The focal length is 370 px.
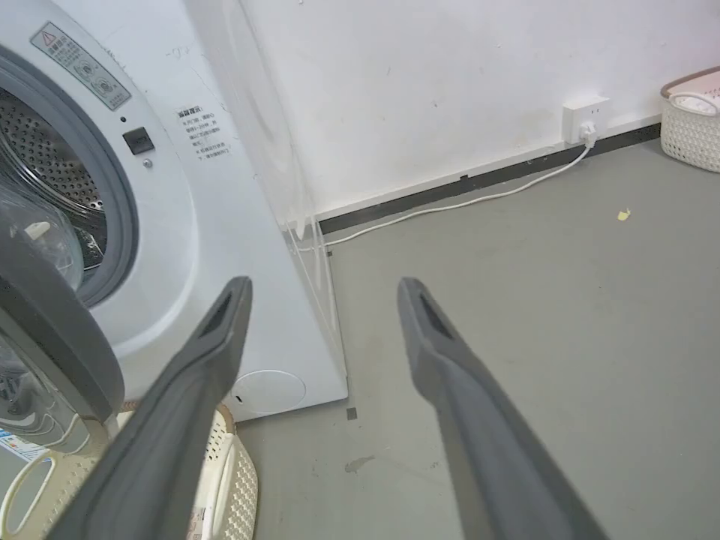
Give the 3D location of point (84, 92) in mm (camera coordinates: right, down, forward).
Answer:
(-242, -158, 290)

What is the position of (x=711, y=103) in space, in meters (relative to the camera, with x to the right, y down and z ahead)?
(0.717, -0.341, 0.795)

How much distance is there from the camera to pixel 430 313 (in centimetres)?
9.9

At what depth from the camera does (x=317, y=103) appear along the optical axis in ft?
2.663

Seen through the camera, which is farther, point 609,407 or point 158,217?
point 609,407

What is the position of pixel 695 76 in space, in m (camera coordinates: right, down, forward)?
(0.756, -0.437, 0.873)

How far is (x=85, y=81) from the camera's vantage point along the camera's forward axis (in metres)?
0.285

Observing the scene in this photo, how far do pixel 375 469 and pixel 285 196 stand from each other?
15.91 inches

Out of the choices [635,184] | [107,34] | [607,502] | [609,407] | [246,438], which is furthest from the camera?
[635,184]

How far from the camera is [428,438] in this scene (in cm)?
54.5

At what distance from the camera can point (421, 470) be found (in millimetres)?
515

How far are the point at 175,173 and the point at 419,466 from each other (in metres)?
0.485

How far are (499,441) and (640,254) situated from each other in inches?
32.21

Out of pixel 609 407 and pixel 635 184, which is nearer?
pixel 609 407

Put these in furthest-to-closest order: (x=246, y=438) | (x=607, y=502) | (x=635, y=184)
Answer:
(x=635, y=184), (x=246, y=438), (x=607, y=502)

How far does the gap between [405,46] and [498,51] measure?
207 mm

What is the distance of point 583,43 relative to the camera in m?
0.845

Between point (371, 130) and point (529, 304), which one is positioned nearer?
point (529, 304)

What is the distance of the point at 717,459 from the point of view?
45.9 cm

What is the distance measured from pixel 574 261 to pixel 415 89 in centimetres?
48.5

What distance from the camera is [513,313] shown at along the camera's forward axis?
0.684m

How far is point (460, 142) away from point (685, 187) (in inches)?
18.68

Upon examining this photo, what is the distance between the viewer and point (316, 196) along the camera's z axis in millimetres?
945
